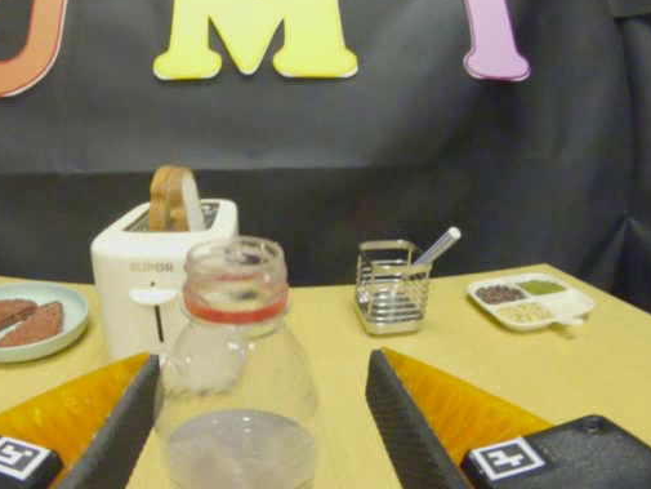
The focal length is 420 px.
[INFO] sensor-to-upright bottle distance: 4.8 in
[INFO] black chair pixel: black chair not found
